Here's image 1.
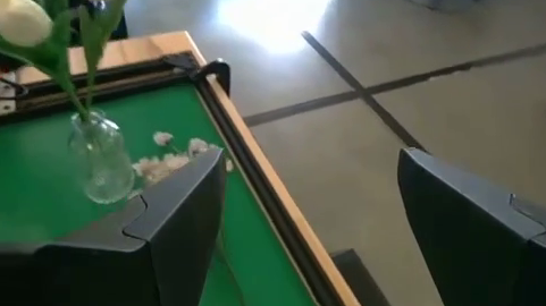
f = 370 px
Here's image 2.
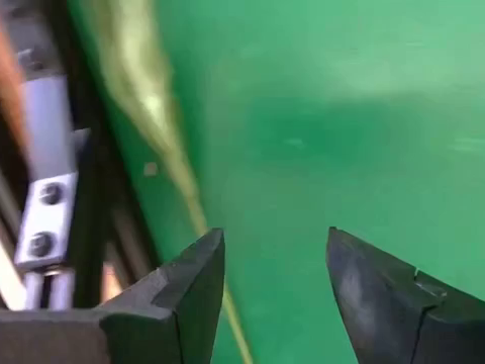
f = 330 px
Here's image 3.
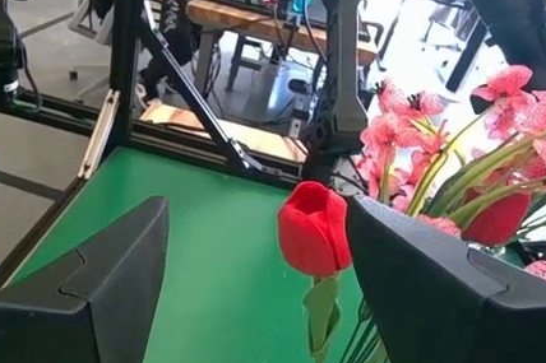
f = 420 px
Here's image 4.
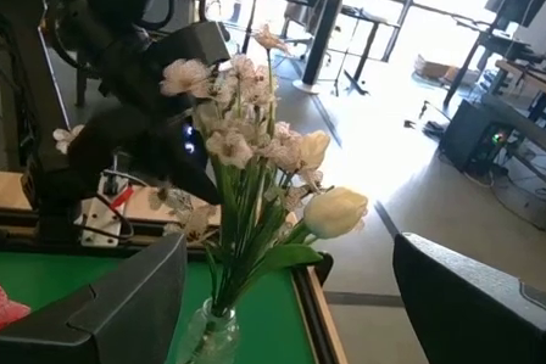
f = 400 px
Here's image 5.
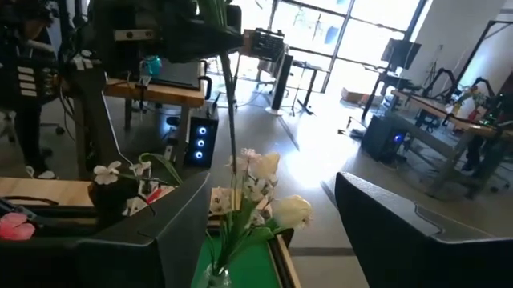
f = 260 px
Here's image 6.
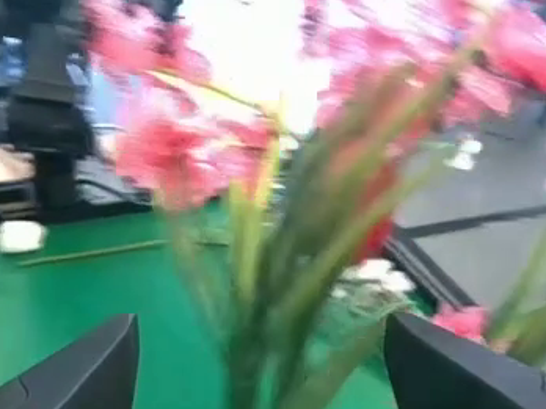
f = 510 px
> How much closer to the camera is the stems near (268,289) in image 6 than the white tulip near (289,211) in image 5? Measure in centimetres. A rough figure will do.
11 cm
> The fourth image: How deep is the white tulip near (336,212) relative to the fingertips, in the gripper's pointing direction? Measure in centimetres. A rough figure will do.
15 cm
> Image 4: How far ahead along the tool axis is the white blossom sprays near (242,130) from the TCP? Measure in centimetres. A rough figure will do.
21 cm
